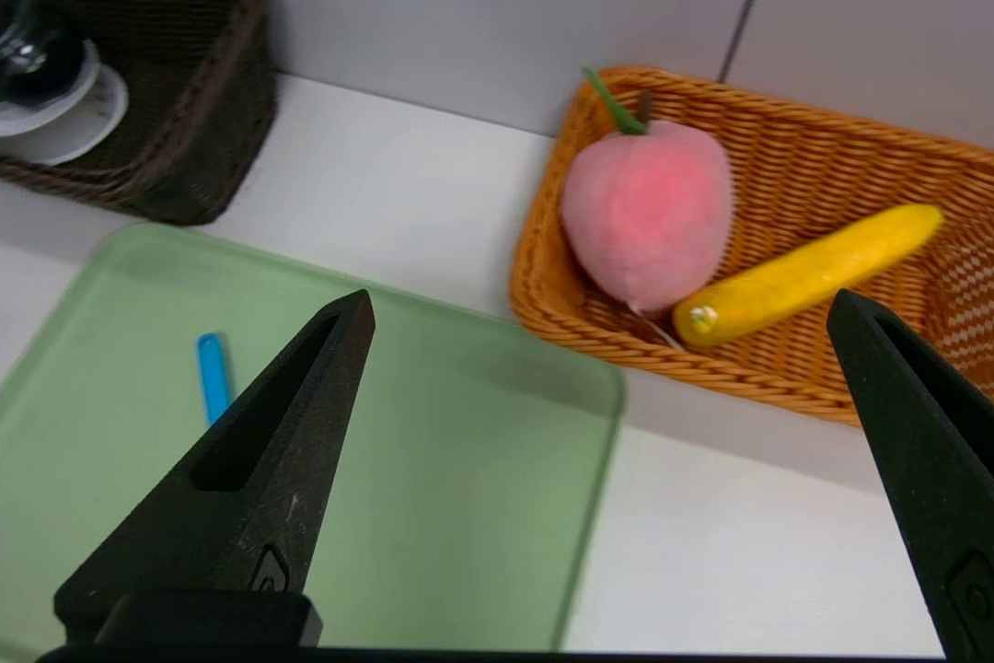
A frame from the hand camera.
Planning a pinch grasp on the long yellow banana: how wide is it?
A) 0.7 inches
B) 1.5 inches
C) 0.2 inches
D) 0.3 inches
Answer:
B
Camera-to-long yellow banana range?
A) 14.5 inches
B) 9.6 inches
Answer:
A
